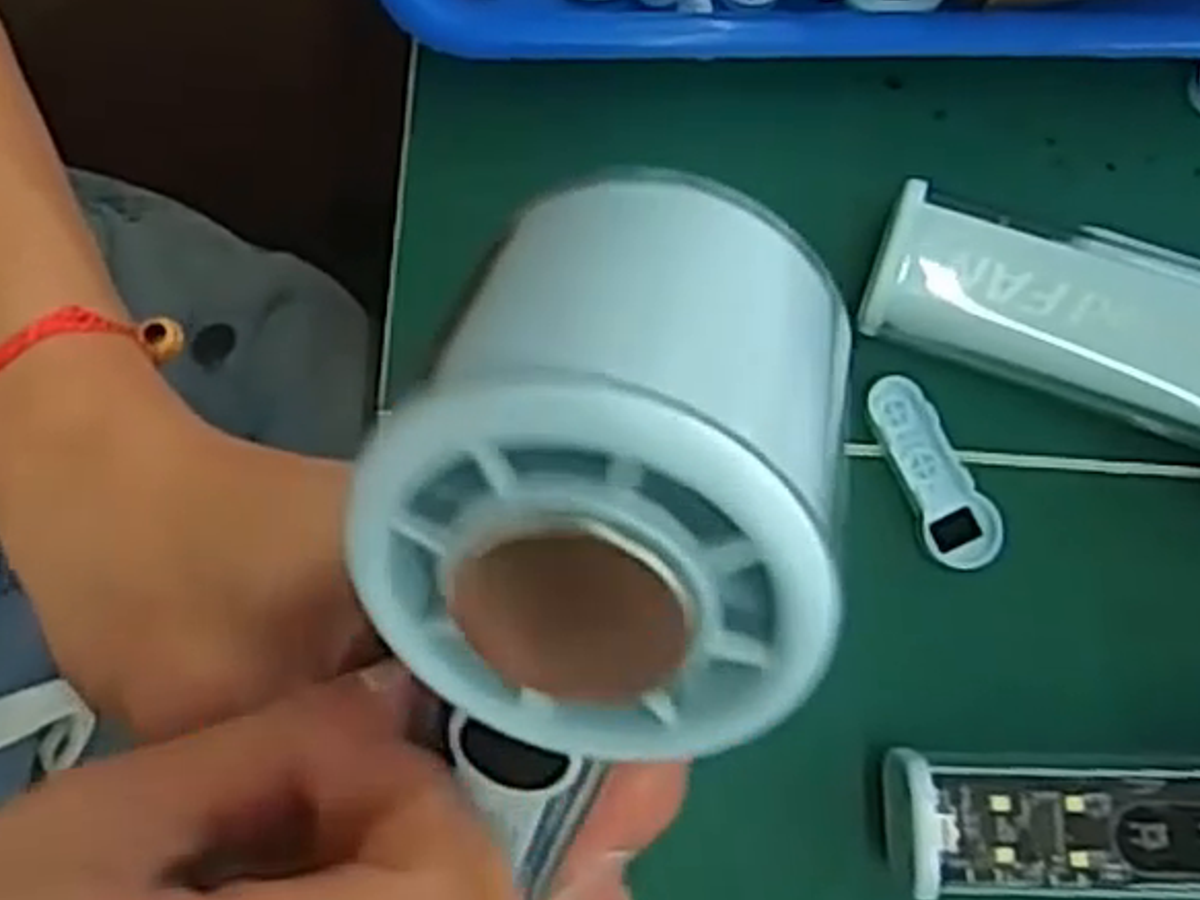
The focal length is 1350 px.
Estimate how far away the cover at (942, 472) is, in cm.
34.6
